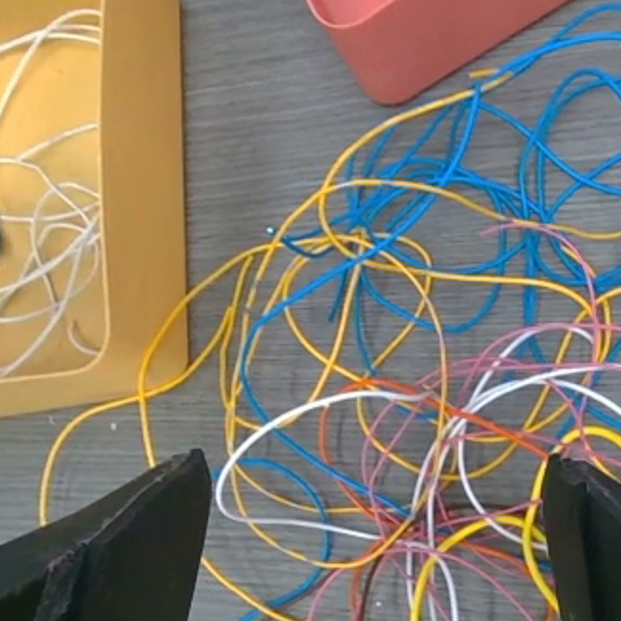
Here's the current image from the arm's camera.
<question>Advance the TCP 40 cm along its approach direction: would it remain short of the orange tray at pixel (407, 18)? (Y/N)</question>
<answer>N</answer>
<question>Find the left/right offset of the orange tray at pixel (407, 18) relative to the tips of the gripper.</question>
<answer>right by 0.8 cm</answer>
